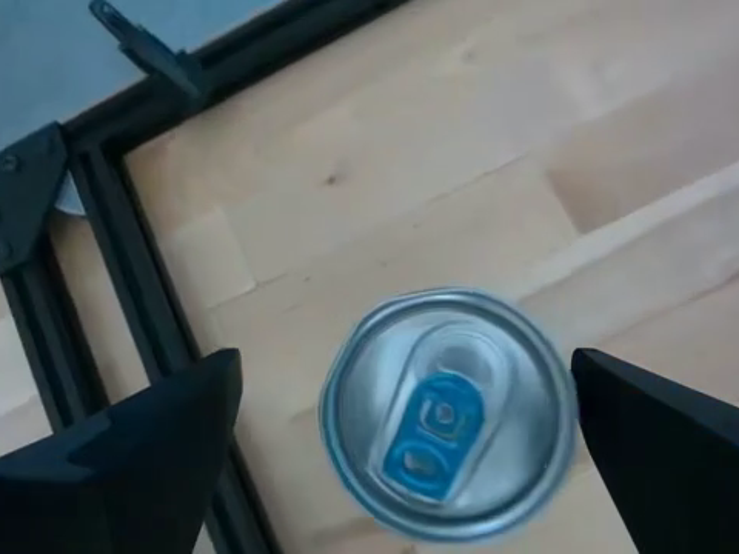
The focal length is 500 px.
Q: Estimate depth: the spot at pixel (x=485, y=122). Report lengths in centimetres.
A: About 24.4 centimeters.
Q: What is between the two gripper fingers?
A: A can is between the two black gripper fingers, above the wooden surface.
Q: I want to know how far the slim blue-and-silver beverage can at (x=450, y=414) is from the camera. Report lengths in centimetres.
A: About 10.0 centimeters.
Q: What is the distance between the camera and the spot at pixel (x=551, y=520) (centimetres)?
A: About 22.0 centimeters.
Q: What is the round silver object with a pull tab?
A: It is a drink can seen from above.
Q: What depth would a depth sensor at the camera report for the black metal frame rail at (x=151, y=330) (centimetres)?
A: About 23.7 centimeters.
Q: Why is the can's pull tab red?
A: The pull tab is actually blue, not red.
